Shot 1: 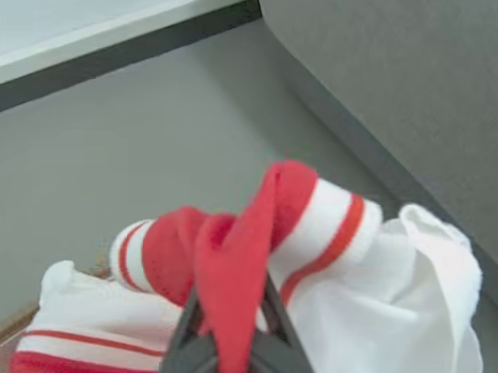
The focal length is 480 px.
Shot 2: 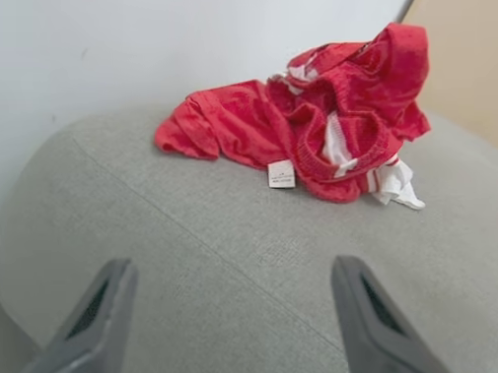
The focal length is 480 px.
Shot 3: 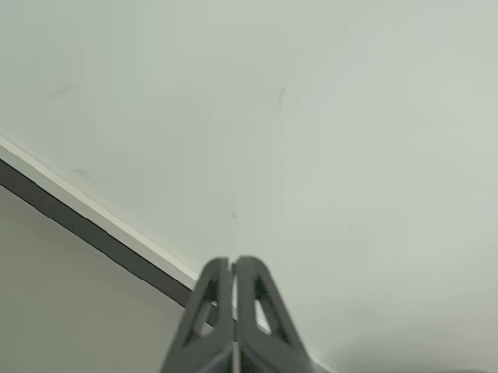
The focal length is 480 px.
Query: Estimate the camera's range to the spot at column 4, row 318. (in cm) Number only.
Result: 56.2
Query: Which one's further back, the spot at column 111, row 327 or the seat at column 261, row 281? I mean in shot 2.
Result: seat at column 261, row 281
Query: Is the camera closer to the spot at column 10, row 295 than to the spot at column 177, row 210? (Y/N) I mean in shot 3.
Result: Y
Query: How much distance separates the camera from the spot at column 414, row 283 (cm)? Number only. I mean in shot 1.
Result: 12.6
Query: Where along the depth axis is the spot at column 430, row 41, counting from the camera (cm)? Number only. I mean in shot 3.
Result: 57.0
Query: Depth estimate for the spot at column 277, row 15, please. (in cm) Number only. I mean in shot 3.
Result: 56.6
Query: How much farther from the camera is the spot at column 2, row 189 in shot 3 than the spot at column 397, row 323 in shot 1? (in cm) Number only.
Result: 56.8
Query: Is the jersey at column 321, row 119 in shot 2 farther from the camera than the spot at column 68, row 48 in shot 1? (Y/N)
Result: N
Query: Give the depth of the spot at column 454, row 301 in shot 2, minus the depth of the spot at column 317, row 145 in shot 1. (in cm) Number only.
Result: -18.7
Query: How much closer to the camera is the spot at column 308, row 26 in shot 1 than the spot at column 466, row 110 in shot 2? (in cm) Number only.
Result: 101.9
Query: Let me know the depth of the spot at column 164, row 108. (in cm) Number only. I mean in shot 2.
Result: 56.8
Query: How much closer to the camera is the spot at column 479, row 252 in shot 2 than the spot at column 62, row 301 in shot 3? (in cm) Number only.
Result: 10.3
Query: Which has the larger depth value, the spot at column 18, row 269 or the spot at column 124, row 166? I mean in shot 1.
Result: spot at column 124, row 166
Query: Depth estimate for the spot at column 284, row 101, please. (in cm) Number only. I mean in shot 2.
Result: 51.9
